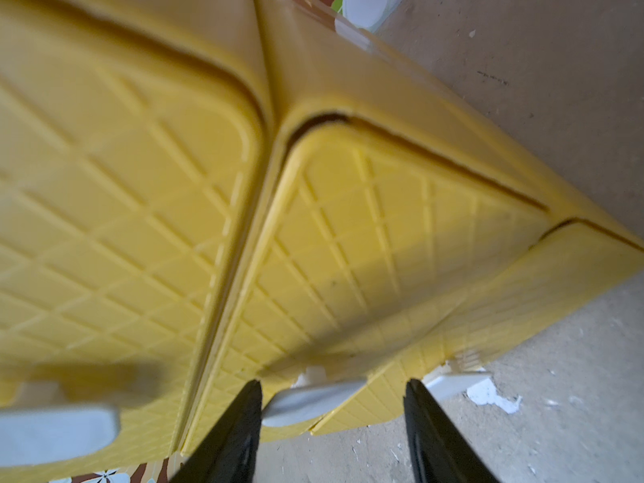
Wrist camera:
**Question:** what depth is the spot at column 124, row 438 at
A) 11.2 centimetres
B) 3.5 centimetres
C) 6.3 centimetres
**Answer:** A) 11.2 centimetres

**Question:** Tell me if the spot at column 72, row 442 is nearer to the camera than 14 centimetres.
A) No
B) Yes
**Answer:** B) Yes

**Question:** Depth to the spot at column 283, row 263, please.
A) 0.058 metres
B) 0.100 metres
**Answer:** A) 0.058 metres

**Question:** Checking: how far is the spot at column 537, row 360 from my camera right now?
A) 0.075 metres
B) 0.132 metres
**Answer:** B) 0.132 metres

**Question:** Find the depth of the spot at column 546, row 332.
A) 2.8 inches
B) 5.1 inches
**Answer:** B) 5.1 inches

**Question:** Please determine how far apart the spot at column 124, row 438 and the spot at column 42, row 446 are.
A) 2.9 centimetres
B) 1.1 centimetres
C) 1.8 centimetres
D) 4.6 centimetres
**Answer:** D) 4.6 centimetres

